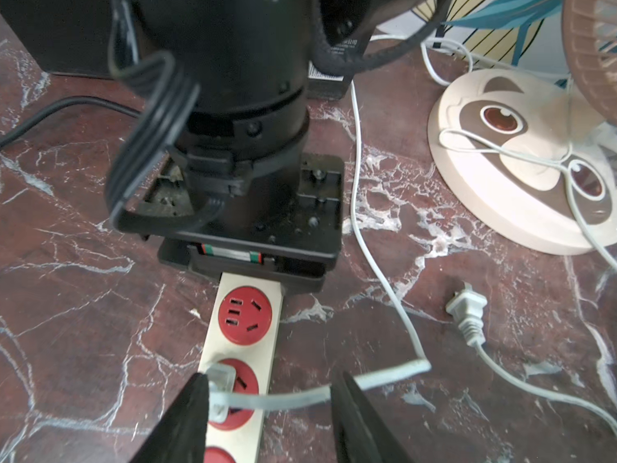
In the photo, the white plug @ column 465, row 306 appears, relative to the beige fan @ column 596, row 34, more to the left.
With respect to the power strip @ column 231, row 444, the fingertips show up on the right side of the frame.
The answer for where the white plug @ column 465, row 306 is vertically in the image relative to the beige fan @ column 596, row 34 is down.
